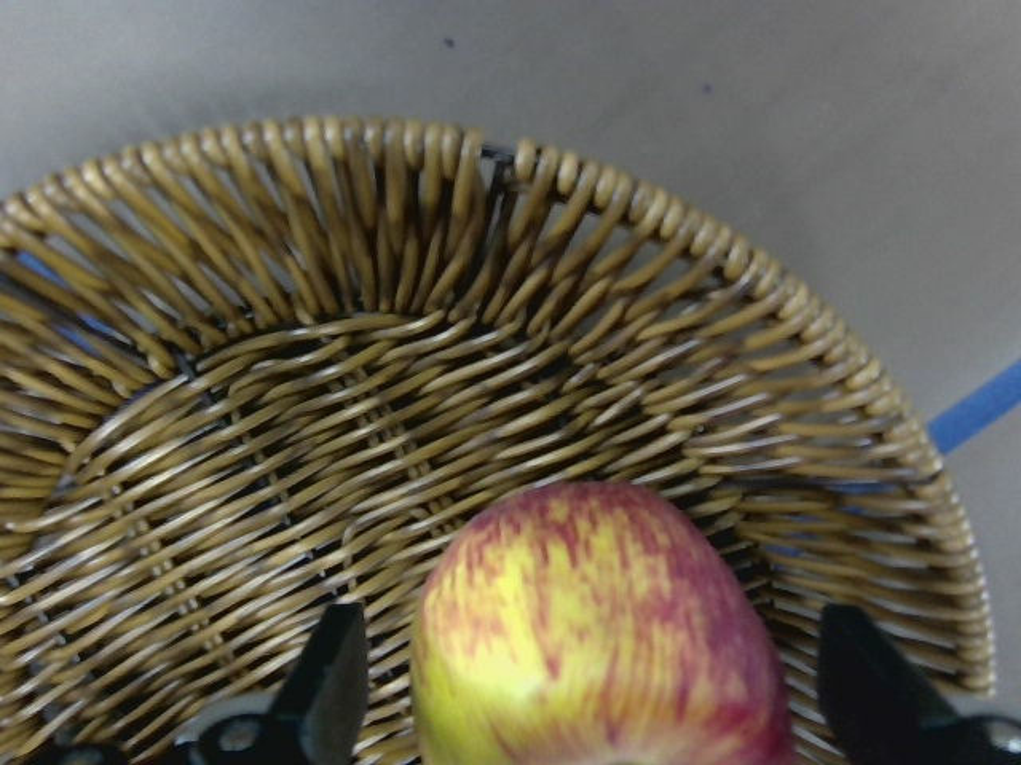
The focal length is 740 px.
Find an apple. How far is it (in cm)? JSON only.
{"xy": [594, 614], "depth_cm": 11.3}
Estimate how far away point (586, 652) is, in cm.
11.0
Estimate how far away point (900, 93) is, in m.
0.149
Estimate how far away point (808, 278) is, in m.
0.157
